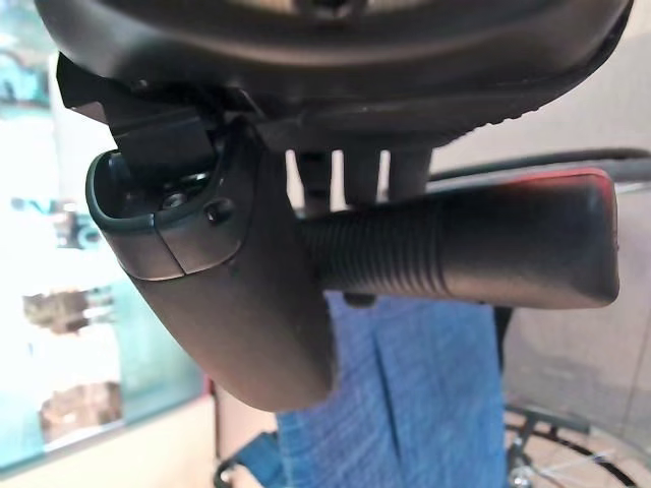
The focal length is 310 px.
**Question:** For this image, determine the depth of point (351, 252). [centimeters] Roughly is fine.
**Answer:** 9

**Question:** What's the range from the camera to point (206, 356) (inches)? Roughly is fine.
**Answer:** 3

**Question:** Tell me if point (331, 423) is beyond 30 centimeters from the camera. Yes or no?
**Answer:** no

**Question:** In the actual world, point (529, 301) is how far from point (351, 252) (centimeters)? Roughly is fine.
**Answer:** 5

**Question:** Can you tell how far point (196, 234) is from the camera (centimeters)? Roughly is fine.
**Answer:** 6

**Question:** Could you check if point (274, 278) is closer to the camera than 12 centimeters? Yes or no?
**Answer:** yes

